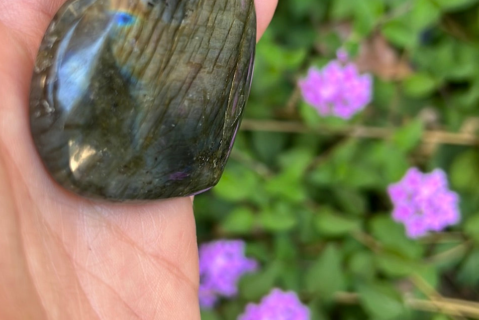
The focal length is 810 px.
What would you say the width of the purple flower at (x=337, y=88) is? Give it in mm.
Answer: about 24 mm
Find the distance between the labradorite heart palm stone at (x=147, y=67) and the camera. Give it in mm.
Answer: about 212 mm
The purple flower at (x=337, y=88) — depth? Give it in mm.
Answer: about 265 mm
